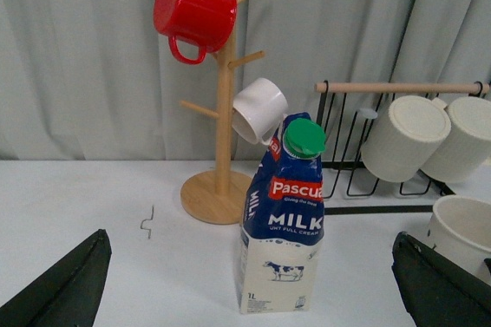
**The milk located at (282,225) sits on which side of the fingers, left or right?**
right

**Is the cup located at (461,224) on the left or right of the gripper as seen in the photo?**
right

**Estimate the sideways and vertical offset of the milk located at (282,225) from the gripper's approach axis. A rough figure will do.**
right 0.05 meters / down 0.13 meters

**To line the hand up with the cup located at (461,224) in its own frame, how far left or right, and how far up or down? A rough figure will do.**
right 0.29 meters / down 0.20 meters

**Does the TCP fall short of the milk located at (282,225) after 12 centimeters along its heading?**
yes

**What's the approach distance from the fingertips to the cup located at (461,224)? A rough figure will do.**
0.24 meters

